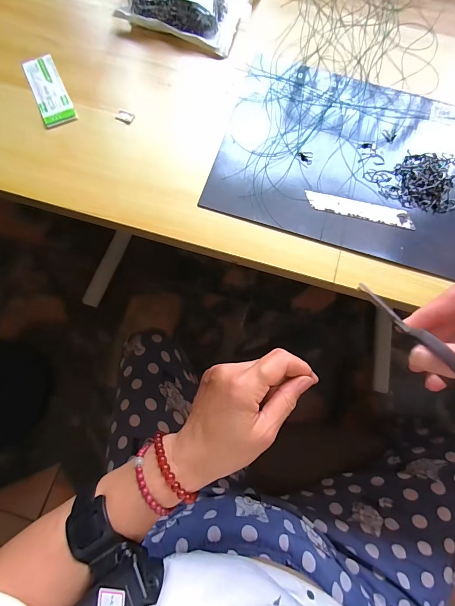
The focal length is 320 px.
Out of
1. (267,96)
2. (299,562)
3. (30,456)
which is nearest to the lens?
(267,96)

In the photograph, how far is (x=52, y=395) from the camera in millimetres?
1034

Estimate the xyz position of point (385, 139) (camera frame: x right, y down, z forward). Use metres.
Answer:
(0.159, -0.165, 0.318)

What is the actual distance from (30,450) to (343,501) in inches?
37.23

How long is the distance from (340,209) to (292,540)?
1.256 feet

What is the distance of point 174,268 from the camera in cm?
107.9

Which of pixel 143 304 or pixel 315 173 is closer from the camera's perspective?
pixel 315 173

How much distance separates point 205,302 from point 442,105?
32.84 inches

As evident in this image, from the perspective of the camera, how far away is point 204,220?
0.29 m

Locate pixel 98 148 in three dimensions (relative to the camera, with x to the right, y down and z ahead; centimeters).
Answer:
(-12.5, -15.0, 30.5)

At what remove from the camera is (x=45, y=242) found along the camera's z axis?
1.14m

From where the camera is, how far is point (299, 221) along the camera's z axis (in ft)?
0.94

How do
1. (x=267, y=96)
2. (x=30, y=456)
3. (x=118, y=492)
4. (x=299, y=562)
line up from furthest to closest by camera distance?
(x=30, y=456) → (x=299, y=562) → (x=267, y=96) → (x=118, y=492)

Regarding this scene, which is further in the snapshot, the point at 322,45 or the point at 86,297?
the point at 86,297

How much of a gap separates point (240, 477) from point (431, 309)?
0.42 meters

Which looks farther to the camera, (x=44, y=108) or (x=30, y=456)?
(x=30, y=456)

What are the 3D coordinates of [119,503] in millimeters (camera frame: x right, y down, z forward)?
(-87, 163, 256)

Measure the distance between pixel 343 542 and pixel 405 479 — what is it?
145 mm

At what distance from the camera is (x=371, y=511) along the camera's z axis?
47.0 cm

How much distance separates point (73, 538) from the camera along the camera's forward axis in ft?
0.83

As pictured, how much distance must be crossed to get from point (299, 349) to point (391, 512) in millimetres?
649

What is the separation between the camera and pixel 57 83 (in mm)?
326

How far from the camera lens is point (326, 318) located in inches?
41.64
